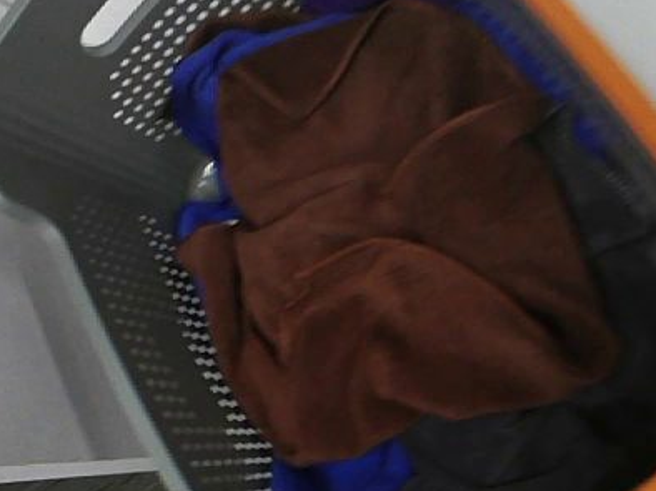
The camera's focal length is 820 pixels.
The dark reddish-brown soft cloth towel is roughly 0.202 metres across.
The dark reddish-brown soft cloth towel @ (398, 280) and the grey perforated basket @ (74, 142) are 0.222 metres apart.
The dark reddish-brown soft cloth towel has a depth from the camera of 0.430 metres.
